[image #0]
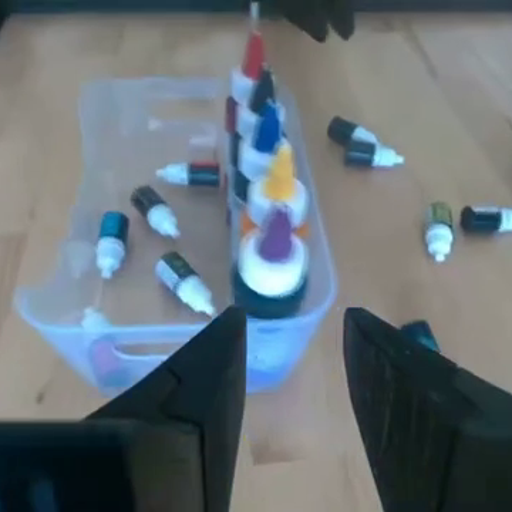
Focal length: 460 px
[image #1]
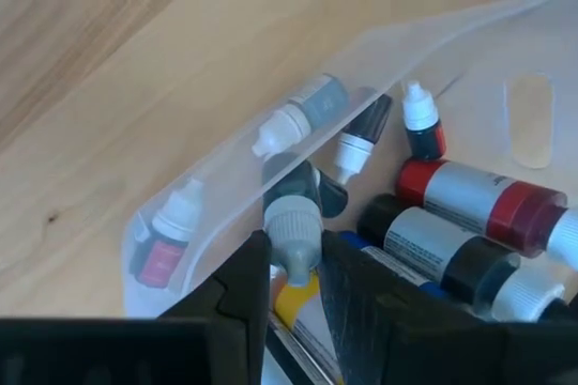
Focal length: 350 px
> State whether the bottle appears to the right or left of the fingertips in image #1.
right
